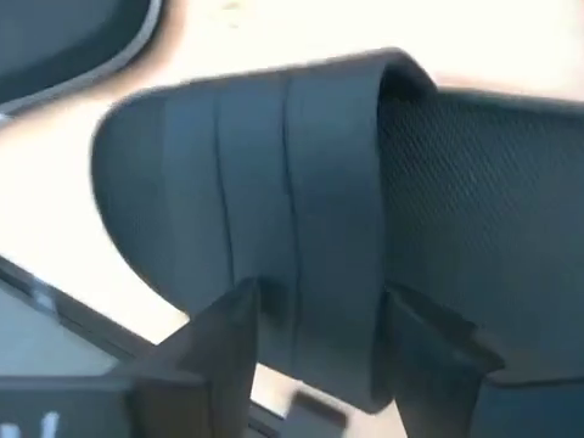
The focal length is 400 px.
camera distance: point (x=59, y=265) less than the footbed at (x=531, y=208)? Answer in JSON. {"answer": false}
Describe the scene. A dark slide sandal with a ribbed strap and a textured footbed lies on a pale surface. Two dark gripper fingers reach in from the bottom edge, around the strap. A dark, rounded object with a grey rim is partly visible at the top left.
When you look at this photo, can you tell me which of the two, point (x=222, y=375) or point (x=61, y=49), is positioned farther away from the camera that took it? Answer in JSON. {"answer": "point (x=61, y=49)"}
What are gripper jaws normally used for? They are used for grasping and holding objects.
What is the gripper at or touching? The strap of a dark slide sandal
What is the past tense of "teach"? Taught
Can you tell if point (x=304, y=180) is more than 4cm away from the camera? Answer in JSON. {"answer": true}
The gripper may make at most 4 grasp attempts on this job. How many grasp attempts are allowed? 4 attempts
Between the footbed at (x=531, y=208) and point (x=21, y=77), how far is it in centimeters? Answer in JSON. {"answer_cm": 20.9}
